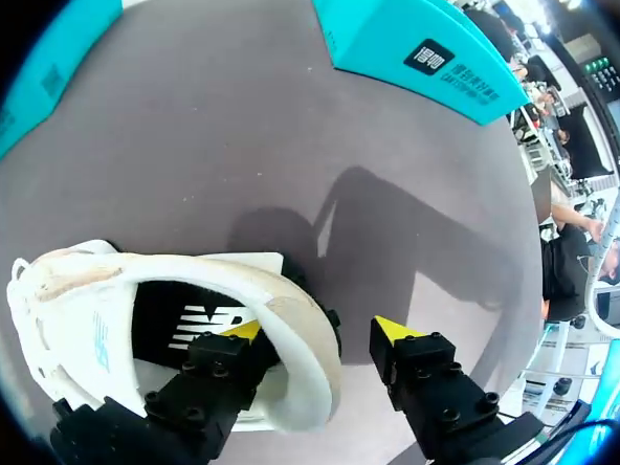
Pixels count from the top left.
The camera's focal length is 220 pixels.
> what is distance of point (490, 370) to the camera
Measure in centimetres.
24.1cm
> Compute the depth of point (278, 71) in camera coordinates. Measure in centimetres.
19.3cm
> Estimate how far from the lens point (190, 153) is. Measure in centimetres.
15.8cm
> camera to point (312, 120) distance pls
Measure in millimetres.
195mm
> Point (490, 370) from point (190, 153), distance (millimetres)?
543mm
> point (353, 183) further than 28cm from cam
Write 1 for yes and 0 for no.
0
